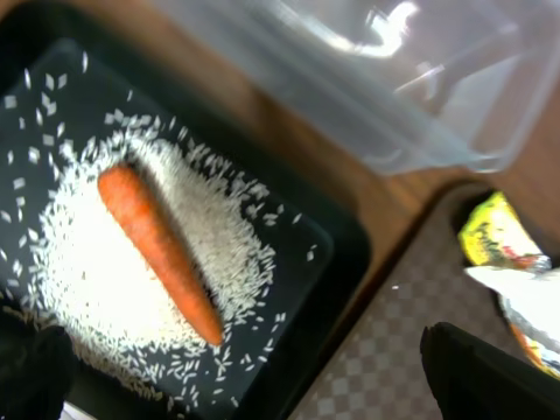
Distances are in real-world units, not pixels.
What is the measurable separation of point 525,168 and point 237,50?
275 millimetres

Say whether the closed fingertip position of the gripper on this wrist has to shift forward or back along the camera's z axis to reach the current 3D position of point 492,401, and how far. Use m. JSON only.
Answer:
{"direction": "back", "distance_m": 0.020}

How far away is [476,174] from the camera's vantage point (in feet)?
1.115

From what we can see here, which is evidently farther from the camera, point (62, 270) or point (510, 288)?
point (510, 288)

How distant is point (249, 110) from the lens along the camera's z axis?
11.08 inches

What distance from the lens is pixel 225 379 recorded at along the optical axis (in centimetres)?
26.0

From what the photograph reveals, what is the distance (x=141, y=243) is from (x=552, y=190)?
360 millimetres

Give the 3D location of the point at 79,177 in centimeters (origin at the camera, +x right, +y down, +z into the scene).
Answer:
(-13.2, -2.1, 23.8)

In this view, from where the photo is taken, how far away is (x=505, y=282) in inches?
12.13

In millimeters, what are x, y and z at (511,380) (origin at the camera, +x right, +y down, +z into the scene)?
(40, 30, 69)

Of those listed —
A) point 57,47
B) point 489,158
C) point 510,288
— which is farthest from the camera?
point 510,288

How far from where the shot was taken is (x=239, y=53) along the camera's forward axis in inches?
10.49

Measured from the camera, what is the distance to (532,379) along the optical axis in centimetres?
6.9

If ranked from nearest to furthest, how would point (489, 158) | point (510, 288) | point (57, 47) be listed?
point (489, 158)
point (57, 47)
point (510, 288)

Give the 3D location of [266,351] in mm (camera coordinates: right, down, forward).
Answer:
(-10, 101, 270)

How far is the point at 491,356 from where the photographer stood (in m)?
0.077

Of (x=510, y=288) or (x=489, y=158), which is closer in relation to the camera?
(x=489, y=158)

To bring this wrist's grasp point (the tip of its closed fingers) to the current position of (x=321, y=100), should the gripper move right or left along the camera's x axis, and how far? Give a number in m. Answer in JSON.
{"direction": "right", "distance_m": 0.037}

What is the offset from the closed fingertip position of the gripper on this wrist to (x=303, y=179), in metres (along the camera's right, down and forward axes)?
(0.025, -0.054, 0.154)

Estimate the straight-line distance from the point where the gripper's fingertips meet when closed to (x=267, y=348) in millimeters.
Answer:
188

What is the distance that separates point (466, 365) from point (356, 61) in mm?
277

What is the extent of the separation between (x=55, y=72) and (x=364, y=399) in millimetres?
321

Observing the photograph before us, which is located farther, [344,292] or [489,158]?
[344,292]

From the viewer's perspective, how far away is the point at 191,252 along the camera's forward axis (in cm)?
25.6

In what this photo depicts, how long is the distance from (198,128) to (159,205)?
0.060 m

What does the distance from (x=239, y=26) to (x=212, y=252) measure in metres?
0.149

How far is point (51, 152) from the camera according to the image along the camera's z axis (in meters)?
0.234
